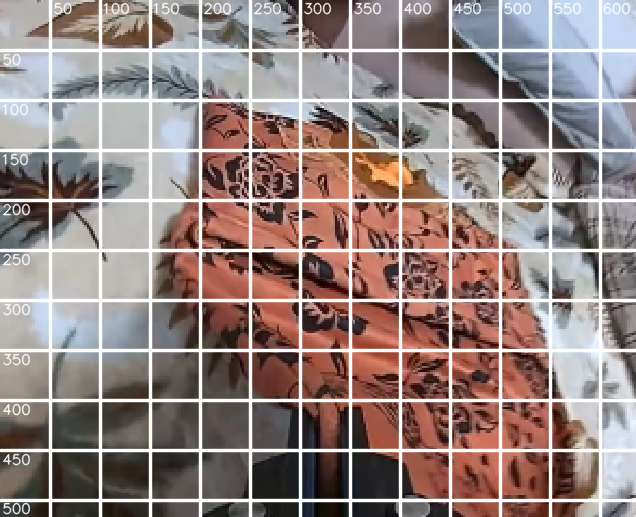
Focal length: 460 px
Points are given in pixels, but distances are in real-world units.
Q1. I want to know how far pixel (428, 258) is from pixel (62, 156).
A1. 14.2 inches.

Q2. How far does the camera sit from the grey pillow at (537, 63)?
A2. 27.8 inches.

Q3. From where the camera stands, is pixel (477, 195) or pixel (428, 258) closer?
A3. Pixel (428, 258).

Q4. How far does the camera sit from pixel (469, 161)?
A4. 30.8 inches.

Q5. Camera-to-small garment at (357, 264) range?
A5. 16.2 inches.

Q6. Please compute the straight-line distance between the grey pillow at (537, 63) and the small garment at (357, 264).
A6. 23.2 inches.

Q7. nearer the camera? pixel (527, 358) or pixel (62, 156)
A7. Pixel (62, 156).

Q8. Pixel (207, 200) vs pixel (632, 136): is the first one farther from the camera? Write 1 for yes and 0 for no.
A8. 0

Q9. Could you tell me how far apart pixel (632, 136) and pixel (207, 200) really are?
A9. 38.9 inches.

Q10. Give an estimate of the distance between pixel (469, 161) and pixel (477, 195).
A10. 4.3 inches.

